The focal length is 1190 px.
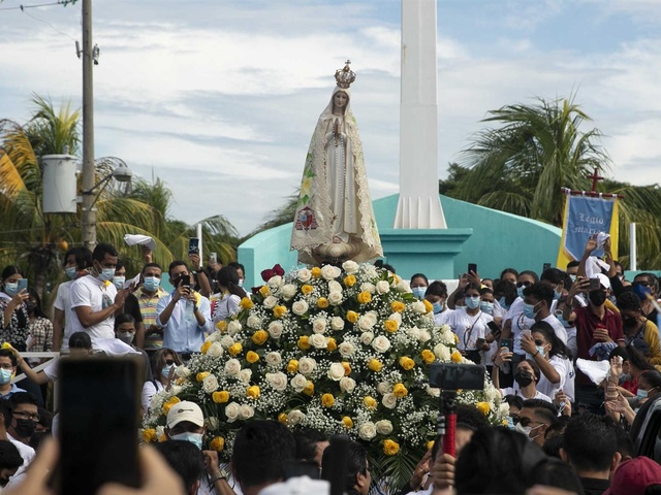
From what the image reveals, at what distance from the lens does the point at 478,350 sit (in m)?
12.6

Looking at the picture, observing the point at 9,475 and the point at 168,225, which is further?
the point at 168,225

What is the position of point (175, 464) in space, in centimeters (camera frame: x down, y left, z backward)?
(94, 67, -519)

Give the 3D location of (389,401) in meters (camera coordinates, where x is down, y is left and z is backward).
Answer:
(0.95, -0.37, -7.38)

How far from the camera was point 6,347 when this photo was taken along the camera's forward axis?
10284mm

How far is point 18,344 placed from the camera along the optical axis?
41.8 feet

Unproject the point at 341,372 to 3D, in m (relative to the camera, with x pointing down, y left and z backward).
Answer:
(0.78, -0.07, -7.45)

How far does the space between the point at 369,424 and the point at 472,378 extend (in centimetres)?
275

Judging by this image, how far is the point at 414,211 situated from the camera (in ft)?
68.1

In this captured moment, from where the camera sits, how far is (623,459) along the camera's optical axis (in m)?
5.42

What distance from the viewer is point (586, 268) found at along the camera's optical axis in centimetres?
1321

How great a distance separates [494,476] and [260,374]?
15.8 ft

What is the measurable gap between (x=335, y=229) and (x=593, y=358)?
103 inches

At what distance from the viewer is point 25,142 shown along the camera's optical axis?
2750 cm

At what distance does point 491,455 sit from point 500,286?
38.4 feet

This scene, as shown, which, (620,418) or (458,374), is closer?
(458,374)

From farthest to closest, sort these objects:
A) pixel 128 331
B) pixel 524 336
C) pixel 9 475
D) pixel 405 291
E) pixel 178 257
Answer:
pixel 178 257
pixel 128 331
pixel 524 336
pixel 405 291
pixel 9 475

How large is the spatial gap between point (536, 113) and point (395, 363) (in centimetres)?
2499

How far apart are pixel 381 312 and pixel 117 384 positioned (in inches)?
250

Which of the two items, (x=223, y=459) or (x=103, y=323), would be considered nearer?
(x=223, y=459)

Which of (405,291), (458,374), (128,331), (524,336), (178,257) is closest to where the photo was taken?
(458,374)

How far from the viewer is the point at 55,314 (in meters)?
11.5

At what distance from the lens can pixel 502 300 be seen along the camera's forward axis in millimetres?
14382
